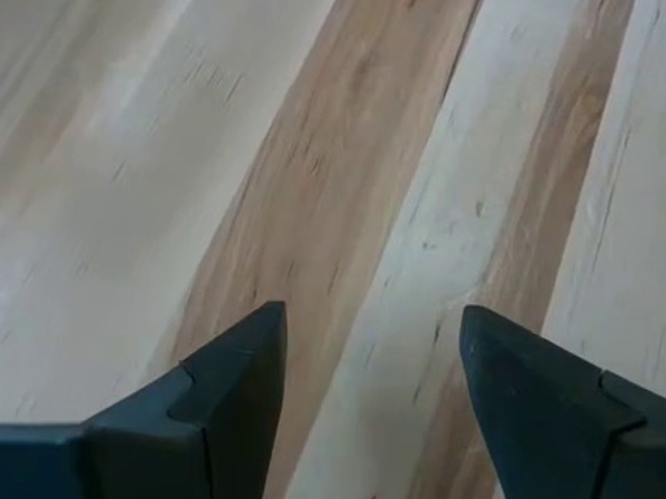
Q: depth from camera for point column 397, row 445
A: About 0.120 m.
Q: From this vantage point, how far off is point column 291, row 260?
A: About 0.135 m.
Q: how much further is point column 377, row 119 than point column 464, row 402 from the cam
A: About 0.025 m.
